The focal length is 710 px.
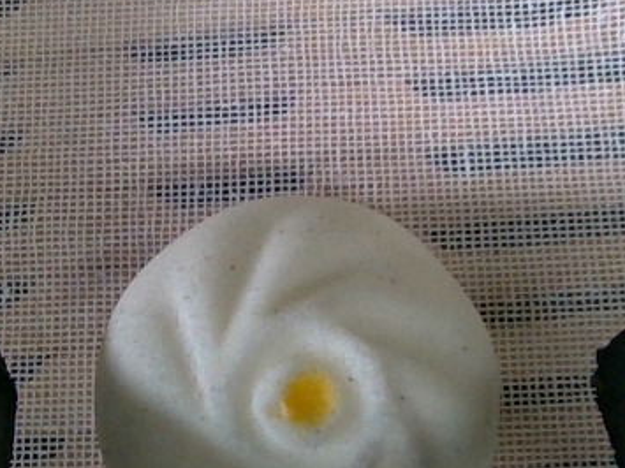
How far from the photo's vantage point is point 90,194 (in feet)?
0.394

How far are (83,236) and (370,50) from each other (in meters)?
0.061

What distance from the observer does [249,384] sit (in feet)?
0.269

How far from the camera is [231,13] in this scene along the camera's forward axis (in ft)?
0.420

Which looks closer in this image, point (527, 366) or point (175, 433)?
point (175, 433)

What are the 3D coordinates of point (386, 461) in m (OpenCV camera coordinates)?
(0.008, 0.026, 0.083)

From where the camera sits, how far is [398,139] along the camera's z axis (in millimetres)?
127

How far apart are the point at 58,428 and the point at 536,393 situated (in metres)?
0.080

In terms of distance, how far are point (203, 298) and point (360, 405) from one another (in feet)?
0.074

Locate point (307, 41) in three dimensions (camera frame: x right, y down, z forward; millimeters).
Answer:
(-1, -35, 128)

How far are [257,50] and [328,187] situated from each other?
28 millimetres

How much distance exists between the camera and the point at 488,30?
13.1 centimetres

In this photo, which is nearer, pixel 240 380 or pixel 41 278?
pixel 240 380

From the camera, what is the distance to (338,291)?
87 millimetres

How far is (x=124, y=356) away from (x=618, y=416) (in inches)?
2.56

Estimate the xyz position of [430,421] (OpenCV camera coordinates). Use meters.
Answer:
(0.014, 0.022, 0.086)

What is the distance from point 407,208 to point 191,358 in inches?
2.18

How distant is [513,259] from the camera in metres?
0.126

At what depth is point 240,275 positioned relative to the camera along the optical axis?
87 mm

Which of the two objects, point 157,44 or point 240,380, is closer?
point 240,380

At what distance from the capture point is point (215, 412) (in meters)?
0.082
